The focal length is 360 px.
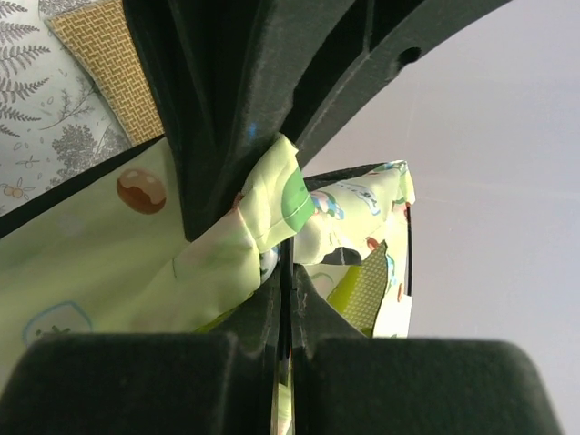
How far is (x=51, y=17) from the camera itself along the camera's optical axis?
36.8cm

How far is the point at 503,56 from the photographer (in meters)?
0.607

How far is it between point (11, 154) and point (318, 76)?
399mm

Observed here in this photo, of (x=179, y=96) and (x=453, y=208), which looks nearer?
(x=179, y=96)

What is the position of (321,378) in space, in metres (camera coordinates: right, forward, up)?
(0.003, 0.034, -0.015)

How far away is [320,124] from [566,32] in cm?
69.1

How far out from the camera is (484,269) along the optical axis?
1.903ft

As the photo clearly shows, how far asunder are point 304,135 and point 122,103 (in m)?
0.409

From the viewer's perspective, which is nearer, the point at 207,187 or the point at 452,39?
the point at 207,187

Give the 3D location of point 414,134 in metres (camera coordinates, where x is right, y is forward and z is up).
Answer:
(0.232, 0.666, 0.155)

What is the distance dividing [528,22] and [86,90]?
681 mm

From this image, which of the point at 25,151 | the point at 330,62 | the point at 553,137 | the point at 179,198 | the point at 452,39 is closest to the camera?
the point at 330,62

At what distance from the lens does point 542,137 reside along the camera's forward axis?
0.563 metres

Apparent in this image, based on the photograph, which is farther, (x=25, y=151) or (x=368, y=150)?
(x=368, y=150)

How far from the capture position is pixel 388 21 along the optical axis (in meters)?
0.075

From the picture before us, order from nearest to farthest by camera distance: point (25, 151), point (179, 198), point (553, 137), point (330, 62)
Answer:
1. point (330, 62)
2. point (179, 198)
3. point (25, 151)
4. point (553, 137)

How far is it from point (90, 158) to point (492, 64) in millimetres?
647

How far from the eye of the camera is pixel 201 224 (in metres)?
0.107

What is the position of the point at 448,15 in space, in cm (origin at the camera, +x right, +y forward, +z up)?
(3.5, 7.8, 4.4)

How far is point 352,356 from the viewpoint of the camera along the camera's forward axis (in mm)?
32

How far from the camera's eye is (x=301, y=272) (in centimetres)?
12.6

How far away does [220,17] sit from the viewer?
0.077m

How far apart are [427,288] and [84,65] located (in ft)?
1.952
